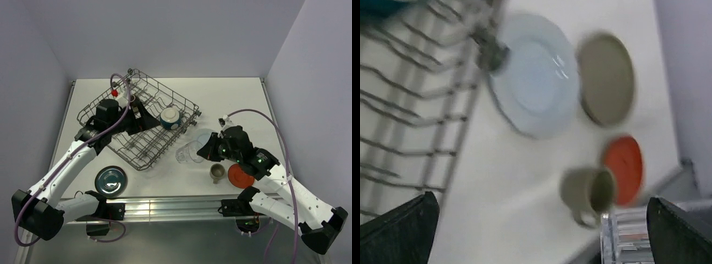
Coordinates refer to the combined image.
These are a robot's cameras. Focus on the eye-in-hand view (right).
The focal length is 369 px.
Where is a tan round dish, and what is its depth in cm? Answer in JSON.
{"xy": [605, 79], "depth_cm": 57.0}
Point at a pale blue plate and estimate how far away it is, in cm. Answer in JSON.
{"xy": [534, 86], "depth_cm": 45.6}
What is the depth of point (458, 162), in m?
0.387
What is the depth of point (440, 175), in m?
0.372
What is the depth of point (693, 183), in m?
0.819
